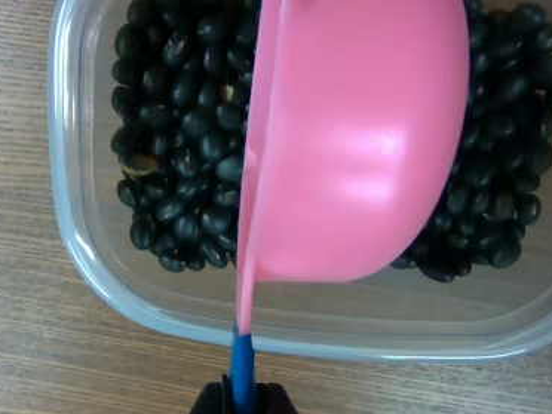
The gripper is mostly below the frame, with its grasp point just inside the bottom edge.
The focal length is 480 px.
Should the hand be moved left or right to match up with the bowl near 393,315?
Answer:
Right.
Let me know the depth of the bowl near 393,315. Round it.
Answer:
Approximately 0.22 meters.
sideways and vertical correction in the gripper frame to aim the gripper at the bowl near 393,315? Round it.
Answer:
Right: 0.07 meters, down: 0.06 meters.
